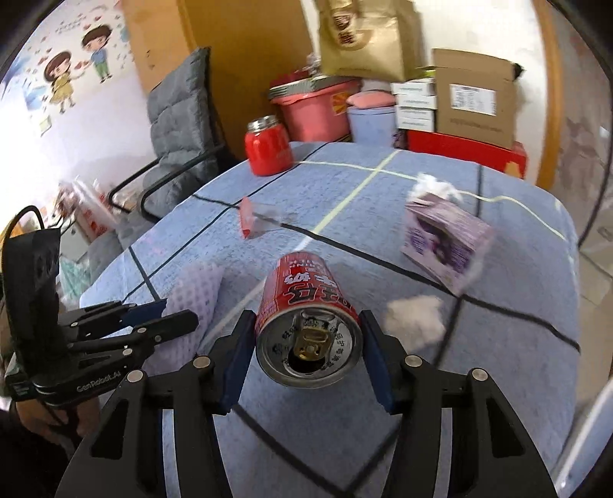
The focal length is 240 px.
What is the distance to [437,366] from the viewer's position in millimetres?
123

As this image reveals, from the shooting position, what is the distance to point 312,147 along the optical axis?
0.460 m

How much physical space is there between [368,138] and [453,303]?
0.706 m

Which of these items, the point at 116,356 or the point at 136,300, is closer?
the point at 116,356

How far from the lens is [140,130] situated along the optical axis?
1000 mm

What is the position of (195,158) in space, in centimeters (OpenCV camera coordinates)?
(-25.5, -23.2, 47.4)

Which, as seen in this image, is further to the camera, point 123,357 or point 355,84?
point 355,84

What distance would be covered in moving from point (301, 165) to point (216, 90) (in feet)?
1.611

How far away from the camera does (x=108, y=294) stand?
25.6 cm

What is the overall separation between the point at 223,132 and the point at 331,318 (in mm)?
756

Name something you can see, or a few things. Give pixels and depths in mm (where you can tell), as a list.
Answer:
- red drink can [307,326]: 101 mm
- table [517,268]

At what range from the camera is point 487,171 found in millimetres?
272

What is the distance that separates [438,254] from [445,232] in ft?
0.070

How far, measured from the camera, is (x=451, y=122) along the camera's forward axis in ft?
1.611

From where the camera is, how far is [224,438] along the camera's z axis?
114 mm

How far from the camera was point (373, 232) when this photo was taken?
0.756ft

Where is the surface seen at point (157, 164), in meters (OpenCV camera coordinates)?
(-0.585, -0.370, 0.753)

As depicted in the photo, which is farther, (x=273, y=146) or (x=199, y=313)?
(x=273, y=146)
